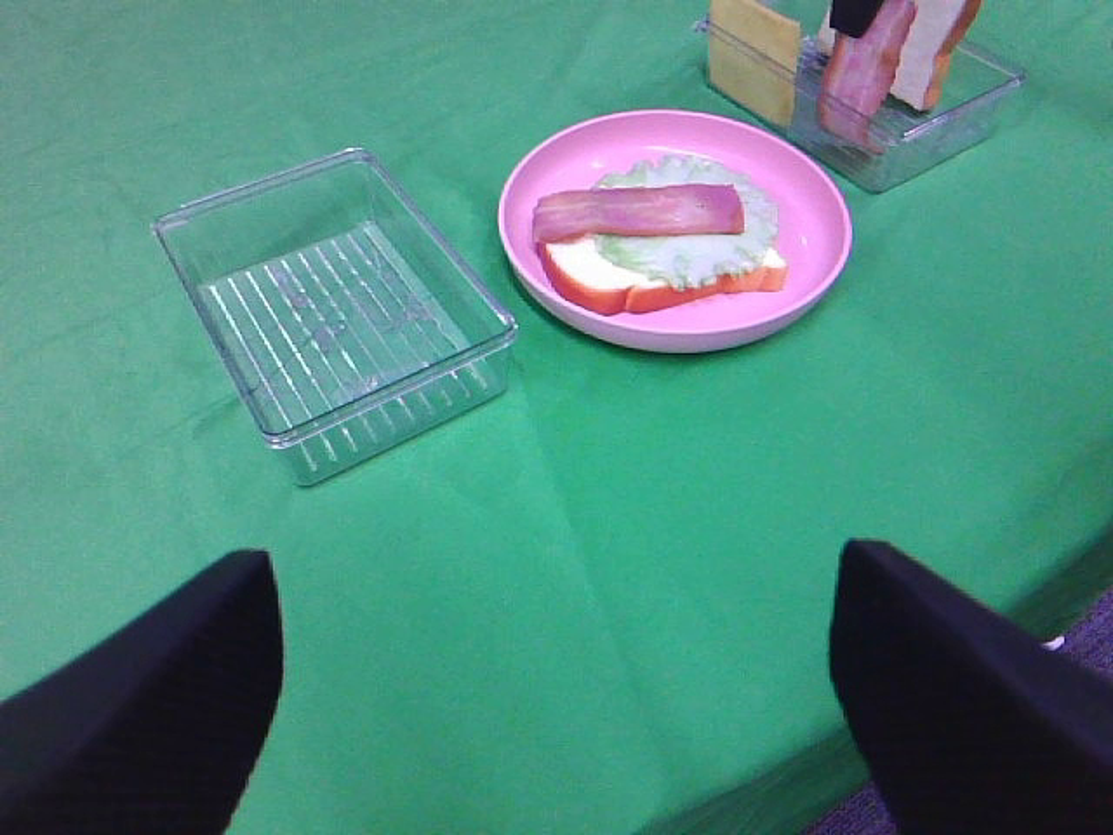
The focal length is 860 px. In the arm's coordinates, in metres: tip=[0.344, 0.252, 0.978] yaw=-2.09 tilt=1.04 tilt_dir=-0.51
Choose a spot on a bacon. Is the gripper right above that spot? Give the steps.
Bacon: pixel (698, 207)
Going straight down, the gripper lands: below the image
Error right in the image: about 0.089 m
Error up in the image: about 0.353 m
Image right, in the arm's axes = (cos(yaw), sin(yaw)) = (cos(-2.09), sin(-2.09)) = (-0.496, -0.868)
Image up, in the arm's axes = (-sin(yaw), cos(yaw)) = (0.868, -0.496)
Move = error right * image right + error up * image up = 0.089 * (-0.496, -0.868) + 0.353 * (0.868, -0.496) = (0.262, -0.252) m
Target = tip + move = (0.344, 0.252) + (0.262, -0.252) = (0.606, 0.000) m
Distance to move = sqrt(0.262^2 + (-0.252)^2) = 0.364 m
Lined up (within 0.02 m)? 0.364 >= 0.02, so no
